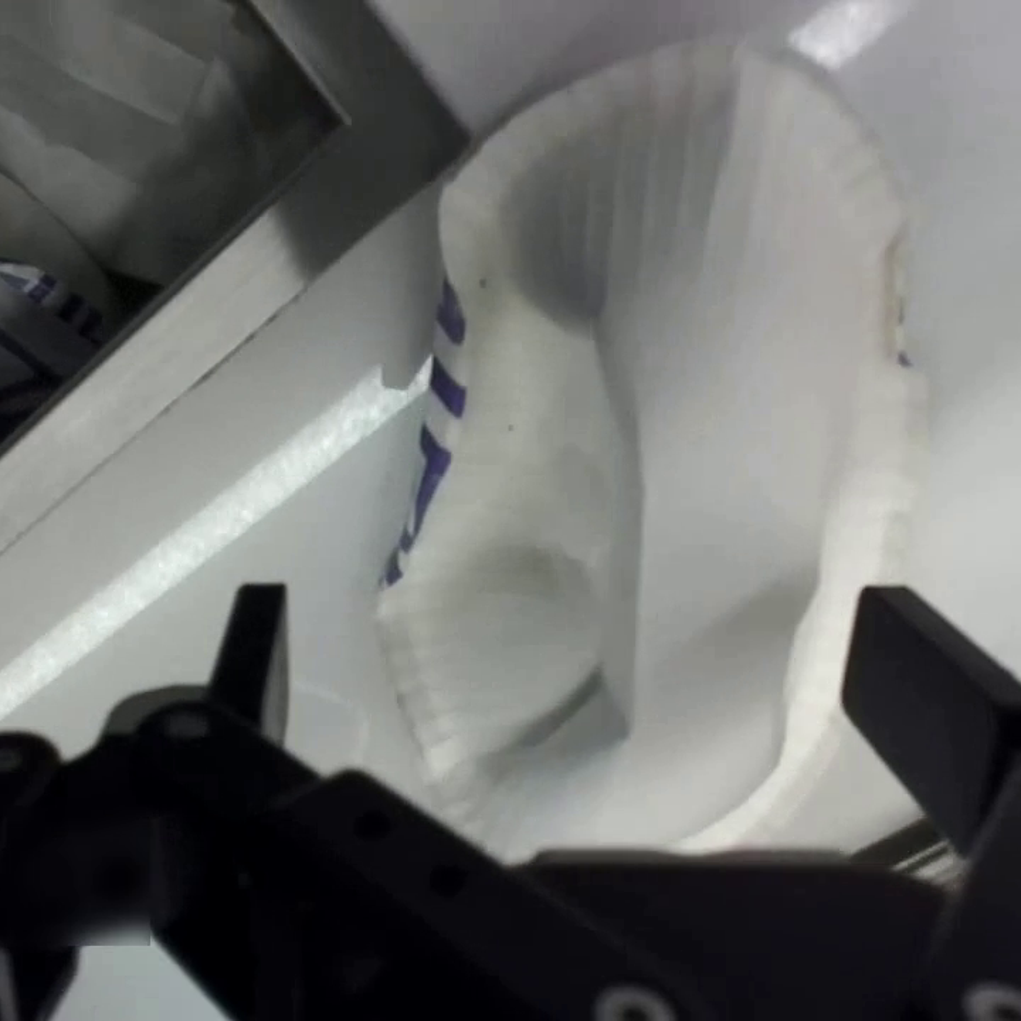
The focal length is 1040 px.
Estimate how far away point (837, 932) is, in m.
0.087
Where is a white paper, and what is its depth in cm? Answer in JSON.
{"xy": [732, 353], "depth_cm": 18.2}
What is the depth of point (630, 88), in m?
0.178
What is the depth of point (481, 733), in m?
0.257
